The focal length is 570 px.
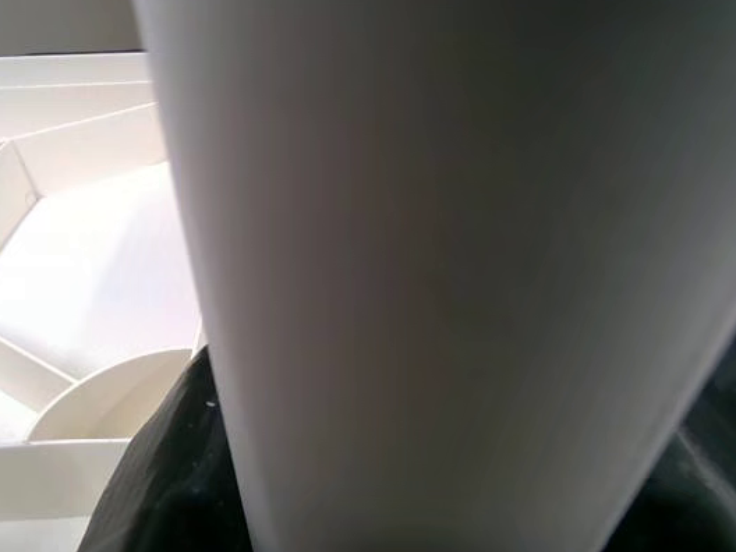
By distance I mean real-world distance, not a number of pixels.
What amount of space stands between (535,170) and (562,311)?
1.4 cm

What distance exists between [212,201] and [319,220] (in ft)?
0.042

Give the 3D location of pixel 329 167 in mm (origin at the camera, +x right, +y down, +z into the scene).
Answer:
(-3, -9, 48)

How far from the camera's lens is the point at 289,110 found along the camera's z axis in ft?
0.154

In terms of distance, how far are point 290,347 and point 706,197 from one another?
41 mm

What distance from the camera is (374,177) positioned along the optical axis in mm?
48

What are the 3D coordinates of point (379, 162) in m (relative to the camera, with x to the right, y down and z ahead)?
(0.001, -0.009, 0.047)

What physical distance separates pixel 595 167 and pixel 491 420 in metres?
0.027

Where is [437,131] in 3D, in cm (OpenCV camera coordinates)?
(0.6, -1.2, 4.6)

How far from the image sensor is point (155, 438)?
0.062m

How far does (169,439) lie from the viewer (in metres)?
0.061

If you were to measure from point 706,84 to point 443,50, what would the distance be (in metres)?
0.021

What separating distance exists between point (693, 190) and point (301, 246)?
0.035 meters

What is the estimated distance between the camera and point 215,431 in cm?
6.2

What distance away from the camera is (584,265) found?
52 millimetres

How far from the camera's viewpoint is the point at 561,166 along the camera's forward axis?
47mm

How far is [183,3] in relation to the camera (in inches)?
1.88

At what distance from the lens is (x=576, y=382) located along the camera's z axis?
5.8cm
